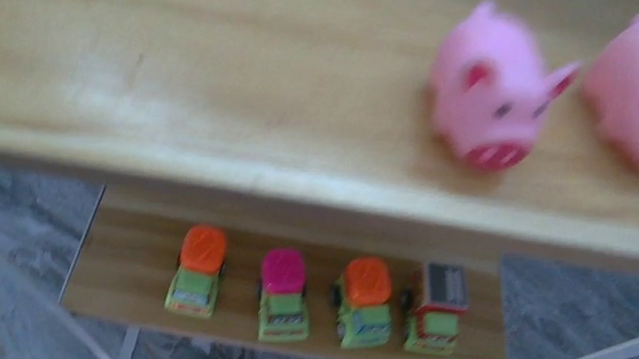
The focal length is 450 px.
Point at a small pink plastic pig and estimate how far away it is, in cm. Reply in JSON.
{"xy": [492, 87], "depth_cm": 12.2}
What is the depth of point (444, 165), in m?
0.136
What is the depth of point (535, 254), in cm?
13.5
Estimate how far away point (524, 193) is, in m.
0.134
